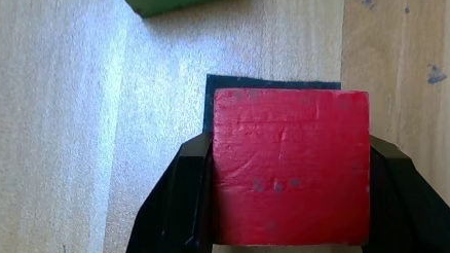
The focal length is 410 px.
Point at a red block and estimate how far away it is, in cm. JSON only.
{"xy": [291, 149], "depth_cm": 10.8}
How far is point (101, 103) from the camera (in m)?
0.151
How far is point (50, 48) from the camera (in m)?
0.153
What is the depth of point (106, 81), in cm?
15.2
